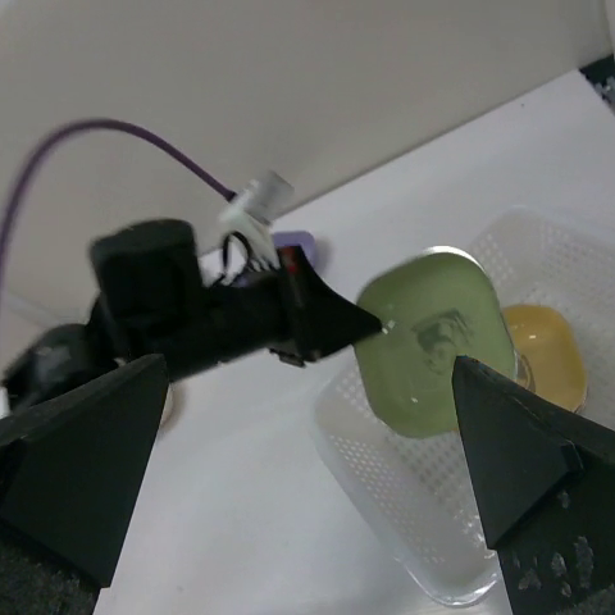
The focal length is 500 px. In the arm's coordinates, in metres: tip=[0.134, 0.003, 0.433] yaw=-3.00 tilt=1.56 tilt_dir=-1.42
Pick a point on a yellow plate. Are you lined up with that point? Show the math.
Yellow plate: at (550, 361)
Where the gripper would land, going straight down: (576, 591)
Offset right in the image ≈ 0.039 m, ignoring height (the point only appears left of the landing spot because of the viewpoint)
Offset up in the image ≈ 0.196 m
Image right, in the arm's axes = (cos(yaw), sin(yaw)) = (cos(-3.00), sin(-3.00)) = (-0.990, -0.141)
Image up, in the arm's axes = (-sin(yaw), cos(yaw)) = (0.141, -0.990)
Move = offset right × image right + offset up × image up = 0.039 × (-0.990, -0.141) + 0.196 × (0.141, -0.990) = (-0.011, -0.200) m
Target = tip + move = (0.134, 0.003) + (-0.011, -0.200) = (0.123, -0.197) m
Length of the move = √((-0.011)² + (-0.200)²) = 0.200 m
Lined up (within 0.02 m)? 0.200 ≥ 0.02, so no
